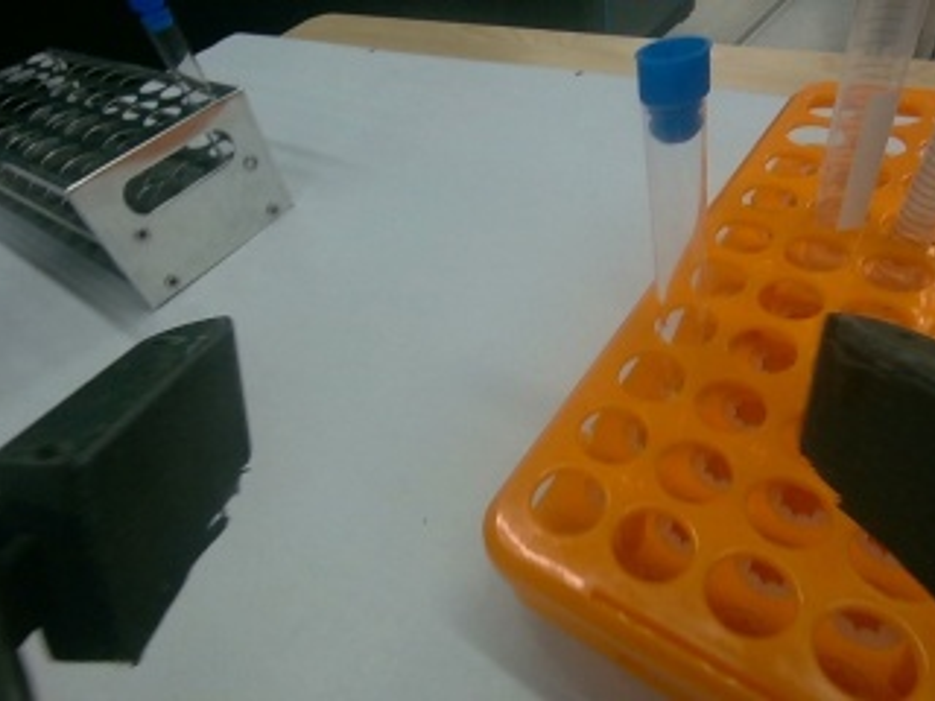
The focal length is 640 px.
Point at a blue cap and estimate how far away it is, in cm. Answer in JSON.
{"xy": [673, 59], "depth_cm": 14.0}
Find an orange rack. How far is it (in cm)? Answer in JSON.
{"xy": [673, 541], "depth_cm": 14.9}
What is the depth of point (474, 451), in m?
0.23
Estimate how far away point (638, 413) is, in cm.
17.0
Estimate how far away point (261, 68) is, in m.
0.55
